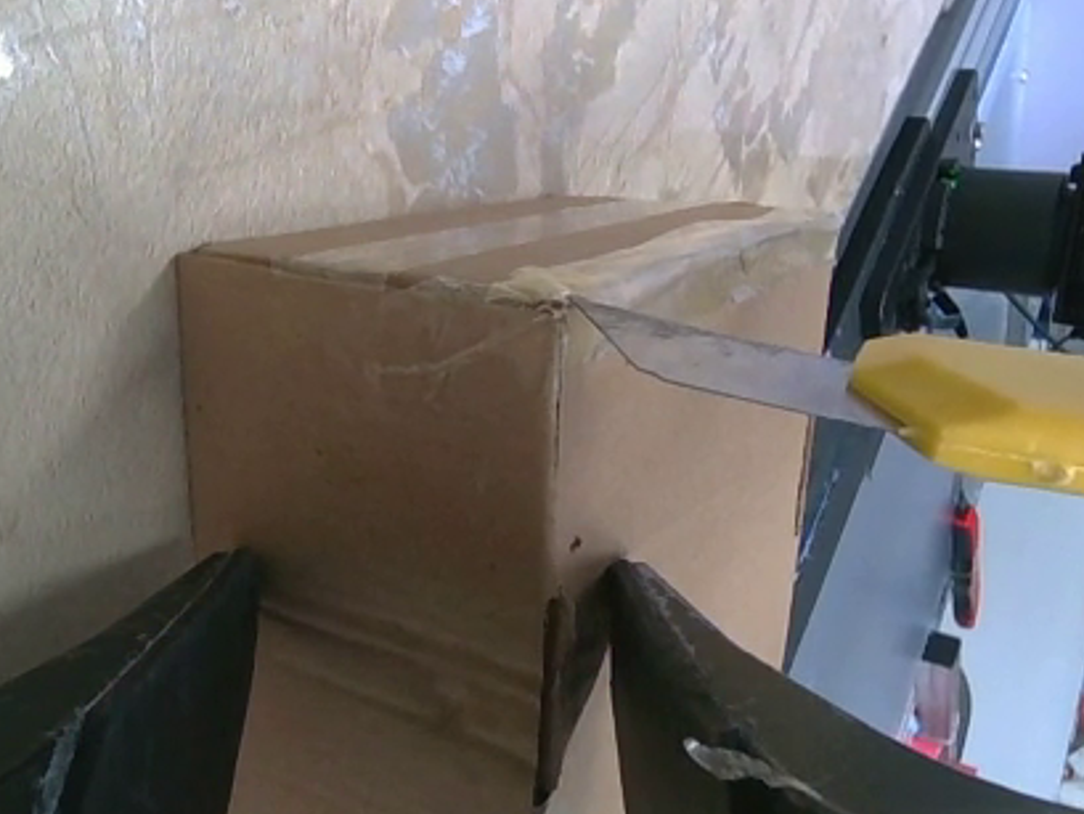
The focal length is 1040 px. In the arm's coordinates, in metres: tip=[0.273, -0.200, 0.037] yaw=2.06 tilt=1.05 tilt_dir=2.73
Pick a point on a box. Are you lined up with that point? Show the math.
Box: at (428, 444)
Where the gripper would land if lowered straight down: (426, 576)
Gap right in the picture ≈ -0.012 m
Gap up in the picture ≈ 0.026 m
Picture right, in the arm's axes = (cos(yaw), sin(yaw)) = (cos(2.06), sin(2.06)) = (-0.470, 0.883)
Picture up, in the arm's axes = (-sin(yaw), cos(yaw)) = (-0.883, -0.470)
Move = gap right * picture right + gap up * picture up = -0.012 * (-0.470, 0.883) + 0.026 * (-0.883, -0.470) = (-0.017, -0.023) m
Target = tip + move = (0.273, -0.200) + (-0.017, -0.023) = (0.256, -0.223) m
Distance to move = sqrt((-0.017)^2 + (-0.023)^2) = 0.029 m
Lined up (within 0.02 m)? 0.029 >= 0.02, so no
